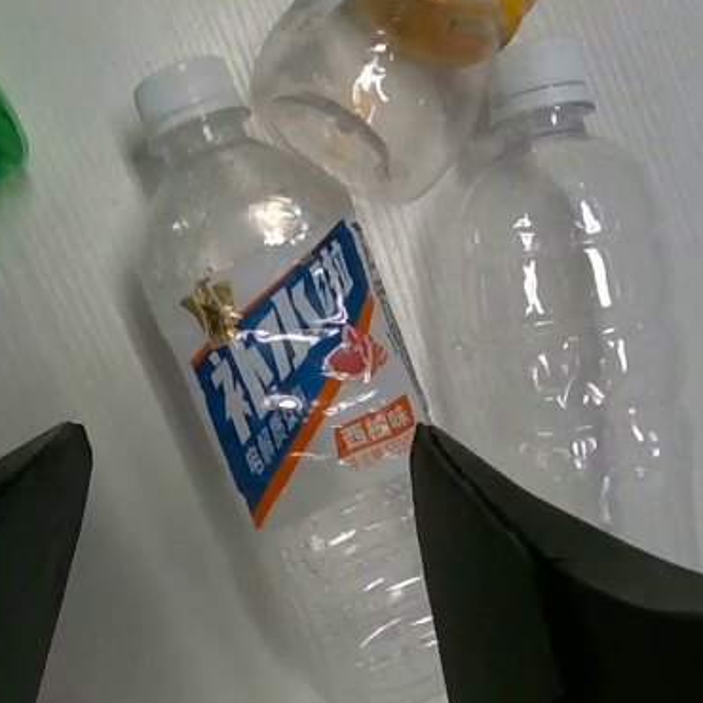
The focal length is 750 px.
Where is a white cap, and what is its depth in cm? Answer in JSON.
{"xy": [542, 73], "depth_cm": 22.7}
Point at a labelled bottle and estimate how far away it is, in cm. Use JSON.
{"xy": [261, 282], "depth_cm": 19.4}
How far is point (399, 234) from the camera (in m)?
0.27
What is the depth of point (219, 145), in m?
0.21
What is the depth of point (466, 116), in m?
0.24
